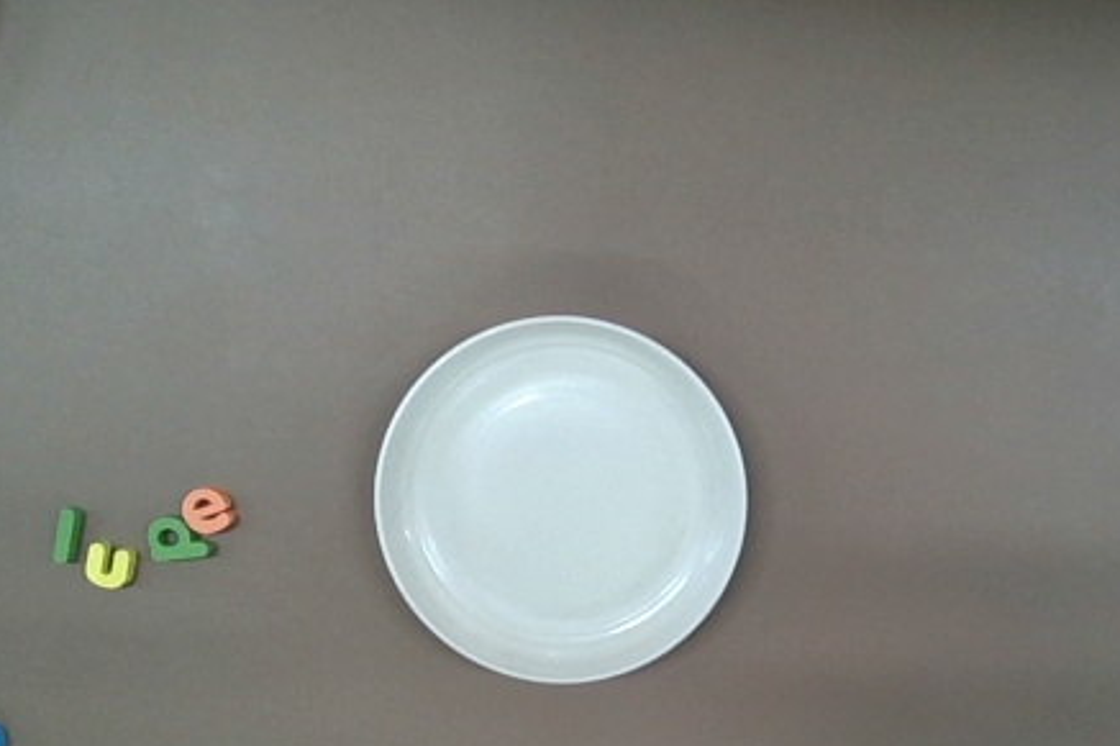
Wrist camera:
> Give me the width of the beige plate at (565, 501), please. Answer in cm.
About 20.1 centimetres.
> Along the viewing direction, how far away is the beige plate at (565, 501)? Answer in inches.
About 21.7 inches.
